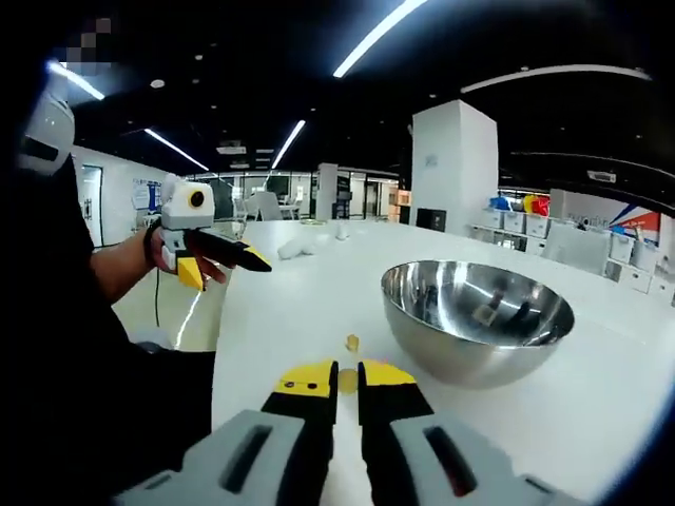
- What's the distance from my viewpoint to the stainless steel bowl at (477, 316) (inches)? Leave out the unit.
= 9
- What's the distance from my viewpoint to pixel (305, 280) (inches)? Leave out the unit.
= 18
- What's the distance from my viewpoint to pixel (437, 386) (inches)? Leave out the unit.
= 7
